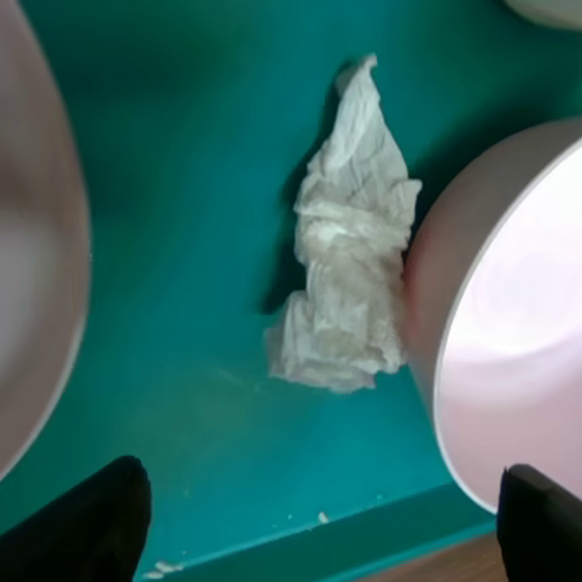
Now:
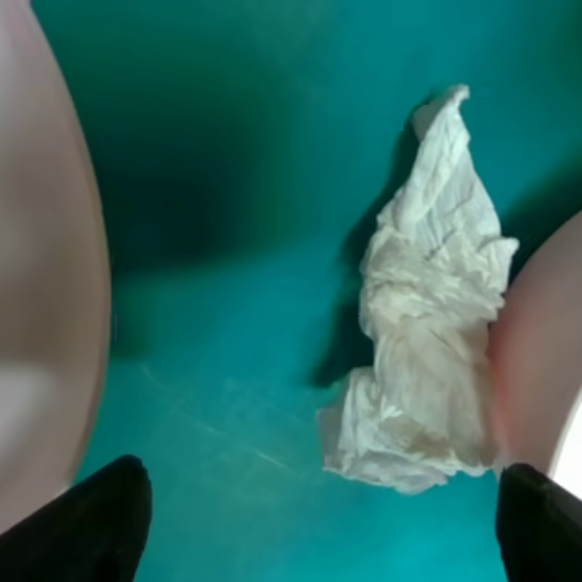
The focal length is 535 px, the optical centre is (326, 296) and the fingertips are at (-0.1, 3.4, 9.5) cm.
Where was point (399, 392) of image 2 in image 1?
[326, 307]
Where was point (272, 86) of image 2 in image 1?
[217, 56]
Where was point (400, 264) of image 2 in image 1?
[326, 202]
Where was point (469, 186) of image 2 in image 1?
[381, 137]
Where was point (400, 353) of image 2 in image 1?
[327, 275]
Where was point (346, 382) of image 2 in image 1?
[286, 304]
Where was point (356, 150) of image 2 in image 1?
[289, 109]
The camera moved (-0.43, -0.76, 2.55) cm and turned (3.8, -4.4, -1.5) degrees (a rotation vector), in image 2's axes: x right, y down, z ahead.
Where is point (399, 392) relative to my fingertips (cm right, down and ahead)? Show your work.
Match in image 1: (326, 307)
Lens distortion: small
Corrected for the turn = (326, 307) rotated by (-3.8, 4.4, 1.5) degrees = (366, 343)
Shift in y = 343 - 392 = -49 px
Pixels from centre = 343 - 296 = 47 px
Depth = (focal length · move down - pixels from centre · move ahead) / shift = (535 · (-0.76) - 47 · 2.55) / (-49) = (-406.6 - 119.85) / (-49) = -526.45 / (-49) = 10.7 cm
Right of the camera = (x - centre x) · depth / focal length = (399 - 326) · 10.7 / 535 = 1.5 cm
Down from the camera = (y - centre y) · depth / focal length = (392 - 296) · 10.7 / 535 = 1.9 cm
Offset = (right, down, depth) - fingertips = (1.5, 1.9, 10.7) - (-0.1, 3.4, 9.5) = (1.6, -1.5, 1.2) cm
Would closing now pinch that exact spot? no
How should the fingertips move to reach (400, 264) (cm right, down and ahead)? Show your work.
Match in image 1: (326, 202)
Lens distortion: small
Corrected for the turn = (326, 202) rotated by (-3.8, 4.4, 1.5) degrees = (369, 239)
Shift in x = 369 - 400 = -31 px
Pixels from centre = 369 - 326 = 43 px
Depth = (focal length · move right - pixels from centre · move ahead) / shift = (535 · (-0.43) - 43 · 2.55) / (-31) = (-230.05 - 109.65) / (-31) = -339.7 / (-31) = 11.0 cm
Right of the camera = (x - centre x) · depth / focal length = (400 - 326) · 11.0 / 535 = 1.5 cm
Down from the camera = (y - centre y) · depth / focal length = (264 - 296) · 11.0 / 535 = -0.7 cm
Offset = (right, down, depth) - fingertips = (1.5, -0.7, 11.0) - (-0.1, 3.4, 9.5) = (1.6, -4.1, 1.5) cm
Would closing now pinch that exact spot? no
